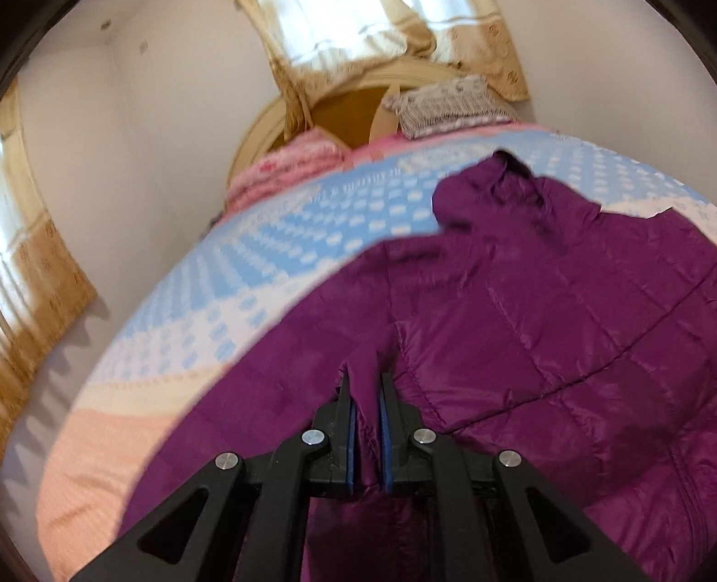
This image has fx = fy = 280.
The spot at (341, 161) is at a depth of 46.4 in.
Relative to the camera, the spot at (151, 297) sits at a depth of 27.8 in.
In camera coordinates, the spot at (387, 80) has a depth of 47.6 in.
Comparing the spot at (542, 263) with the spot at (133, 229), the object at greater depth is the spot at (133, 229).
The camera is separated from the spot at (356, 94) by 50.0 in.
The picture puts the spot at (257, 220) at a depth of 32.9 in.
